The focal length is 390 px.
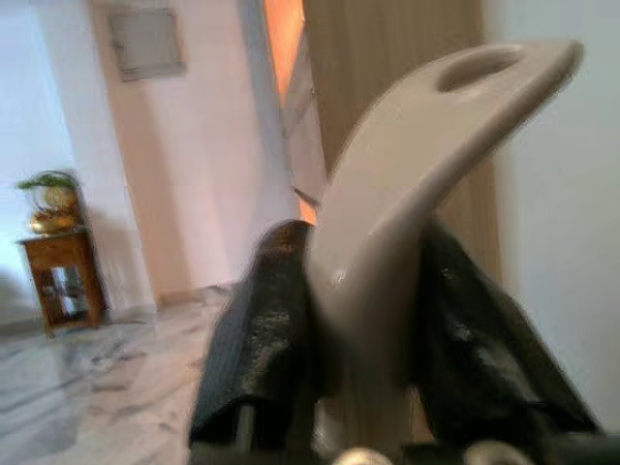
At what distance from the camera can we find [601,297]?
0.804 metres

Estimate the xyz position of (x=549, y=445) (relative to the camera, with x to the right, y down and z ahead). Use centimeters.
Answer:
(4.4, 3.9, 7.1)

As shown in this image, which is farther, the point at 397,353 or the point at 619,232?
the point at 619,232

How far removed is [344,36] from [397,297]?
0.968 m

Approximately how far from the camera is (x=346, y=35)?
910 mm

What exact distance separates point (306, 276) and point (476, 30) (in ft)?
3.418

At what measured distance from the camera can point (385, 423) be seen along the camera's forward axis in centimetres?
7.3

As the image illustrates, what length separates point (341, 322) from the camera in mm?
66

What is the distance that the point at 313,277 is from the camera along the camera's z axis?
6.8cm

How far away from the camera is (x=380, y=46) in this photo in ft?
3.033

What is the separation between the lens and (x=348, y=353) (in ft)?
0.223

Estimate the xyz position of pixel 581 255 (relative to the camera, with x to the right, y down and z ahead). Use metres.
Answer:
(0.576, 0.056, 0.828)

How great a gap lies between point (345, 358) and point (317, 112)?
0.966m

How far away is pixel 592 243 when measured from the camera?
807mm

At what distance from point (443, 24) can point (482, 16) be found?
0.093 m

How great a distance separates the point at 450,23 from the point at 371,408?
1.029 meters

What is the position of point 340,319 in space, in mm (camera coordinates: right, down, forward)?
(5, 15, 65)

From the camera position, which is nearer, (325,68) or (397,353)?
(397,353)

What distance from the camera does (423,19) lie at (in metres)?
0.906

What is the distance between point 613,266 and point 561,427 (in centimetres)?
90.0

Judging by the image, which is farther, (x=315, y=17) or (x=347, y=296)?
(x=315, y=17)
